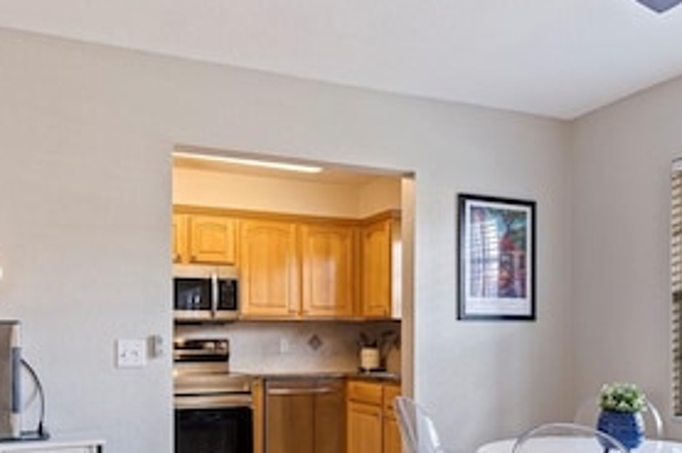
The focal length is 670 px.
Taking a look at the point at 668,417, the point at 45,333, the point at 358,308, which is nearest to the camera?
the point at 45,333

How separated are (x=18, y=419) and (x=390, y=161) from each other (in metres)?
2.23

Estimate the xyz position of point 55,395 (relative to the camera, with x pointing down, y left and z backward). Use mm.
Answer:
(727, 1225, -2726)

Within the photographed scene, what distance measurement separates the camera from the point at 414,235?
370 centimetres

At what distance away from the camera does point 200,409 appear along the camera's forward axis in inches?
179

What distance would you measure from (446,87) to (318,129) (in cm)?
74

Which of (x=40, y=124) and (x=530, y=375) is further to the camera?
(x=530, y=375)

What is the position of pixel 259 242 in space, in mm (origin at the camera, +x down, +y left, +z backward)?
(155, 641, -5219)

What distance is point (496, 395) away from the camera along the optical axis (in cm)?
379

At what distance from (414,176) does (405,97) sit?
0.43 m

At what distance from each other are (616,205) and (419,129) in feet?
3.99

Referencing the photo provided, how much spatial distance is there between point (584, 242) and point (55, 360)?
304 cm

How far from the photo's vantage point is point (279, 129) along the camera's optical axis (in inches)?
134

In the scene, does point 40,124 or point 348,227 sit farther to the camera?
point 348,227

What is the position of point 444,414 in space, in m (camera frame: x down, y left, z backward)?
(1.06, -0.58, -3.62)

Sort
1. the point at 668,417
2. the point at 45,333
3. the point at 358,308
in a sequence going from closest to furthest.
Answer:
the point at 45,333, the point at 668,417, the point at 358,308

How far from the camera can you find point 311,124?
3.50m

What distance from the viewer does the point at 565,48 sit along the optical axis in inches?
128

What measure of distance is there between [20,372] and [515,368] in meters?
2.67

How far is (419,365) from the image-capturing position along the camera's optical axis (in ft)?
11.8

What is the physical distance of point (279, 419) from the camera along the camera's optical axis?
4.83m

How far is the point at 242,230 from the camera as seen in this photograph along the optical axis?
518 centimetres
